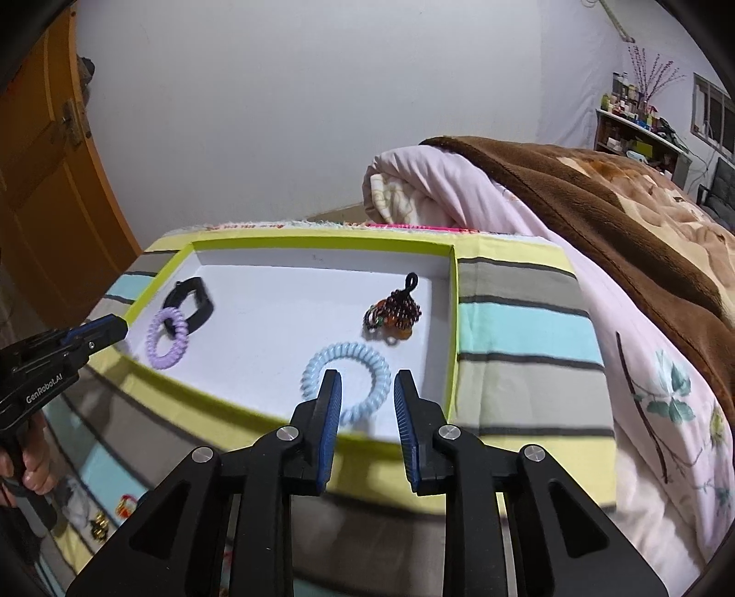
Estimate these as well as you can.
Please tell me the depth of pixel column 480, row 117 as seen from the camera.
(1) 42.2 inches
(2) 88.8 inches
=> 1
Can you see whether pixel column 237, row 477 or pixel column 273, row 343 is farther from the camera?
(1) pixel column 273, row 343
(2) pixel column 237, row 477
=> 1
Roughly how far is pixel column 224, row 460 from pixel column 415, row 201 in the actual scene?
(1) 19.2 inches
(2) 29.2 inches
=> 1
Does pixel column 224, row 460 lie beyond 2 inches of the camera?
(1) No
(2) Yes
=> 2
Farther one, pixel column 285, row 463 or pixel column 426, row 290?
(1) pixel column 426, row 290
(2) pixel column 285, row 463
=> 1
